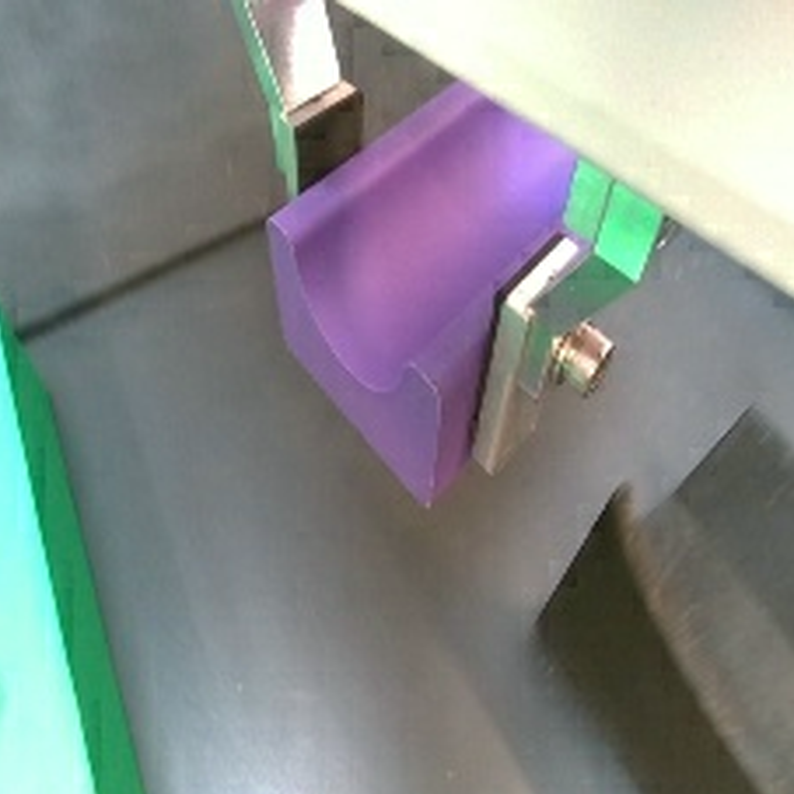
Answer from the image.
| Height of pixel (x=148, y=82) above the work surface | 5.4 cm |
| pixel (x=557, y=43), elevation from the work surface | 17.1 cm |
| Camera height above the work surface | 20.6 cm |
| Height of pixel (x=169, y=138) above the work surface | 3.9 cm |
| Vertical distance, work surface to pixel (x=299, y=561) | 0.0 cm |
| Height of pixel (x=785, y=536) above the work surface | 2.3 cm |
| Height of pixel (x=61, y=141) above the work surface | 4.7 cm |
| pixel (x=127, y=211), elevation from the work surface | 2.4 cm |
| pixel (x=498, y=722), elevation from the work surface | 0.0 cm |
